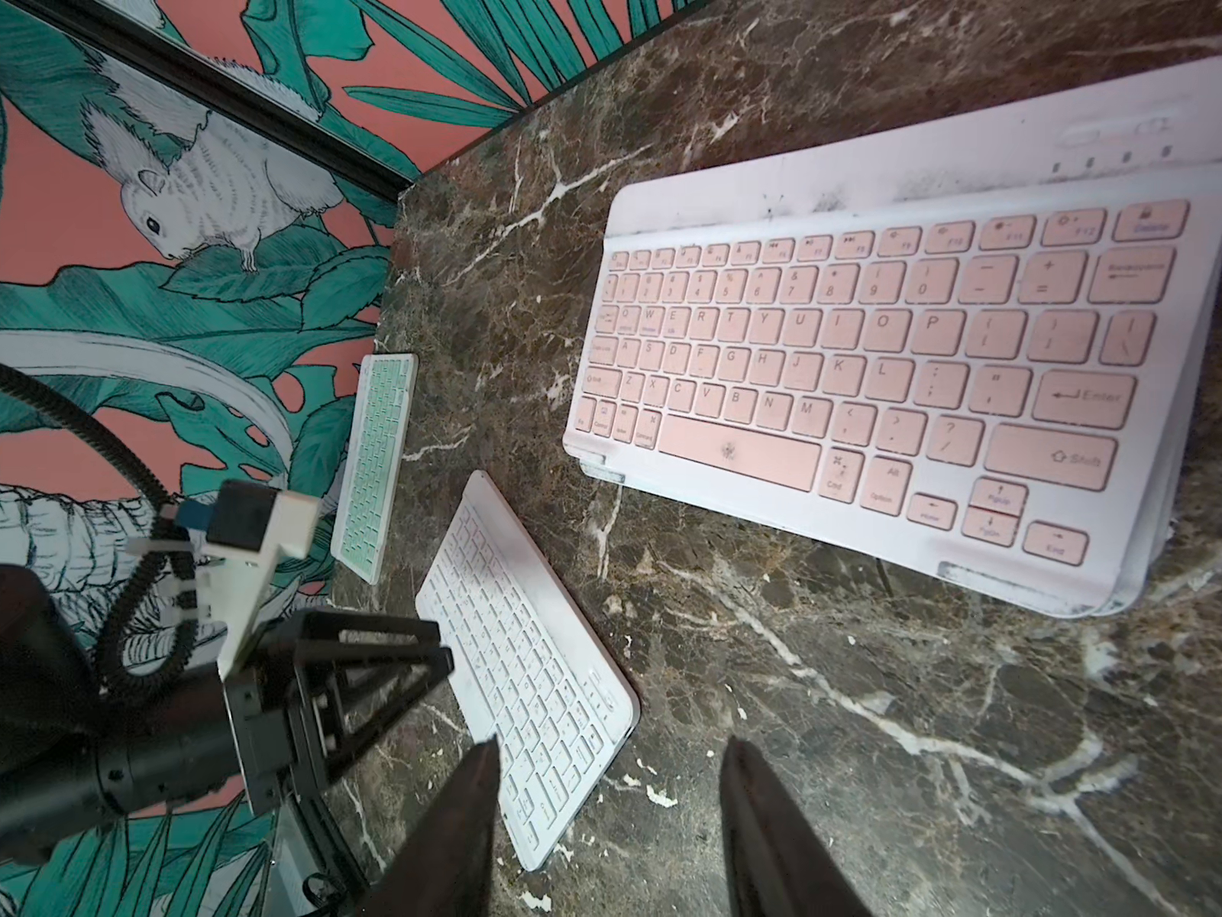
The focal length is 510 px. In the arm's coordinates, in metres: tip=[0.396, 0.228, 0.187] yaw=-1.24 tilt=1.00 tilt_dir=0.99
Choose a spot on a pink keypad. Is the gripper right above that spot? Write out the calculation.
Pink keypad: at (885, 358)
Where the gripper would land: (891, 687)
Error right in the image: about 0.027 m
Error up in the image: about 0.109 m
Image right, in the arm's axes = (cos(yaw), sin(yaw)) = (cos(-1.24), sin(-1.24)) = (0.325, -0.946)
Image up, in the arm's axes = (-sin(yaw), cos(yaw)) = (0.946, 0.325)
Move = error right * image right + error up * image up = 0.027 * (0.325, -0.946) + 0.109 * (0.946, 0.325) = (0.112, 0.010) m
Target = tip + move = (0.396, 0.228) + (0.112, 0.010) = (0.508, 0.238) m
Distance to move = sqrt(0.112^2 + 0.010^2) = 0.112 m
Lined up (within 0.02 m)? 0.112 >= 0.02, so no
